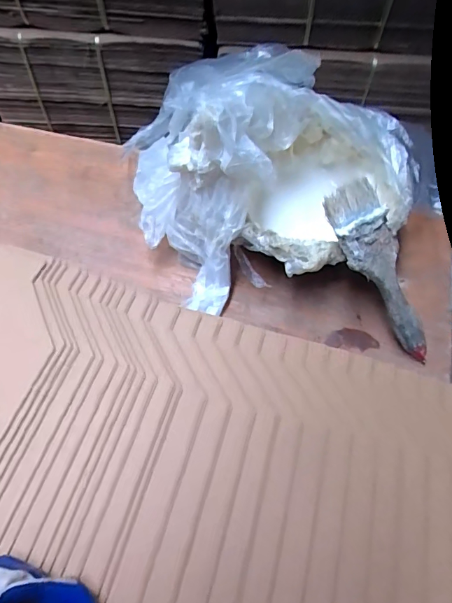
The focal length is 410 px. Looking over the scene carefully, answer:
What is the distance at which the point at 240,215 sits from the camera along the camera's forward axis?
377 millimetres

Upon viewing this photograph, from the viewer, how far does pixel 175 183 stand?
0.42 m

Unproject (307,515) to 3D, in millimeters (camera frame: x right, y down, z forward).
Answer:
(60, 157, 298)

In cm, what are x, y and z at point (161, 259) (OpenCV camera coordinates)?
(-6.9, -4.5, 44.3)

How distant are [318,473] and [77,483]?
0.581ft

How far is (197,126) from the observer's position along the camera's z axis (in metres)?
0.35

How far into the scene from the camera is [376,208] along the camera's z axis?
354 mm

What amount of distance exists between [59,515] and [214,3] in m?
0.85

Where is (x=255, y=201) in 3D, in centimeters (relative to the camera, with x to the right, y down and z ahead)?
(3.0, -10.4, 42.8)

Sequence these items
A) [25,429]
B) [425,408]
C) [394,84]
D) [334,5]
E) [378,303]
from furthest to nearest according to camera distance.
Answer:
[394,84], [334,5], [378,303], [425,408], [25,429]

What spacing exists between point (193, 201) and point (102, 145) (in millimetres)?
214

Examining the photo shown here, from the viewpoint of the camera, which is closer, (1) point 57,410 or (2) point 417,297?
(1) point 57,410

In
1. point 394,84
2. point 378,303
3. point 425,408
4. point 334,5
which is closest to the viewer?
point 425,408

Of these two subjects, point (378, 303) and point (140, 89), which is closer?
point (378, 303)

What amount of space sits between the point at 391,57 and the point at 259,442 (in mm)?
806

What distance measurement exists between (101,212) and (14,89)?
0.68 meters

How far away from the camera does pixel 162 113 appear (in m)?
0.45

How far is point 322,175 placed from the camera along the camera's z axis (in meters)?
0.49

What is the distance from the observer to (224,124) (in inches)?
13.43

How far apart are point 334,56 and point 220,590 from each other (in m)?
0.87

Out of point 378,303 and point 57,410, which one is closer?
point 57,410

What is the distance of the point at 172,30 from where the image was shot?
809 mm

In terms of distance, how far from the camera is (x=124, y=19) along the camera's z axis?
0.80m
